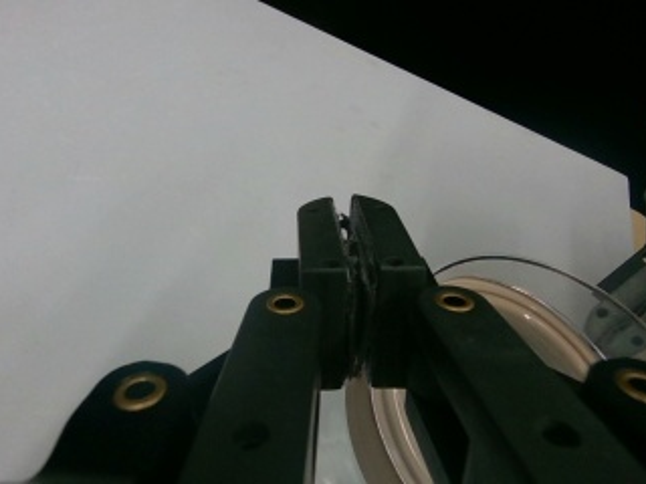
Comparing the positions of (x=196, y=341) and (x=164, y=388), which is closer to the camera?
(x=164, y=388)

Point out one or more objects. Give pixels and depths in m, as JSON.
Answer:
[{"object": "jar lid", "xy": [529, 323], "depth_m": 0.134}]

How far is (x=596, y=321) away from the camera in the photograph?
152 mm

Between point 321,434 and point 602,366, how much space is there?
0.480 feet

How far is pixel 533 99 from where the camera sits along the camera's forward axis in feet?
1.58

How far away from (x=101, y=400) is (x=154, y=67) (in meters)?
0.30

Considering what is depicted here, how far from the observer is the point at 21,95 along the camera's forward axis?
25.4cm

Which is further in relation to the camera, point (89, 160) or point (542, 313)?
point (89, 160)

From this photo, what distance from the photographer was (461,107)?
404 millimetres

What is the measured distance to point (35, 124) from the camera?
24.4 centimetres

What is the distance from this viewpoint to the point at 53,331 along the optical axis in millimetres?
180

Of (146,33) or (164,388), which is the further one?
(146,33)

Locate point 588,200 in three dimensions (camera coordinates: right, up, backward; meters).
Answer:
(0.222, 0.035, -0.371)

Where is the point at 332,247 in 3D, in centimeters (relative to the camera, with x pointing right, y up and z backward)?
(0.2, -0.1, -9.1)

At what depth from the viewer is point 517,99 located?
0.49m

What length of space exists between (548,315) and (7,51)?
0.34 meters

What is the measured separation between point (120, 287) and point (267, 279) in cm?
7.1

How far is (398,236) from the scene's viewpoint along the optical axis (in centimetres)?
9.3
